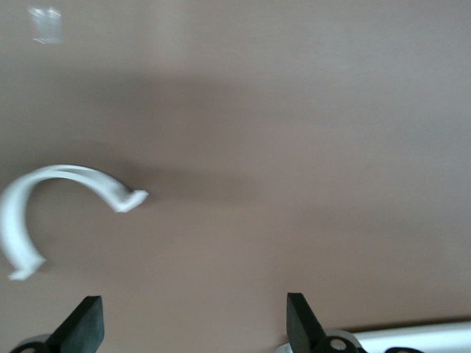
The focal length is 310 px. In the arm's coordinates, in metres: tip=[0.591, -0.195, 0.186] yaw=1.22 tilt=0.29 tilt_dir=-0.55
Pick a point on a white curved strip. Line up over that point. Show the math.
White curved strip: at (11, 215)
Spot straight below the gripper: (216, 174)
Gap right in the image ≈ -0.243 m
Gap up in the image ≈ -0.047 m
Image right, in the arm's axes = (cos(yaw), sin(yaw)) = (cos(1.22), sin(1.22)) = (0.344, 0.939)
Image up, in the arm's axes = (-sin(yaw), cos(yaw)) = (-0.939, 0.344)
Move = gap right * image right + gap up * image up = -0.243 * (0.344, 0.939) + (-0.047) * (-0.939, 0.344) = (-0.039, -0.244) m
Target = tip + move = (0.591, -0.195) + (-0.039, -0.244) = (0.552, -0.439) m
Distance to move = sqrt((-0.039)^2 + (-0.244)^2) = 0.247 m
Lined up to begin with (within 0.02 m)? 0.247 >= 0.02, so no
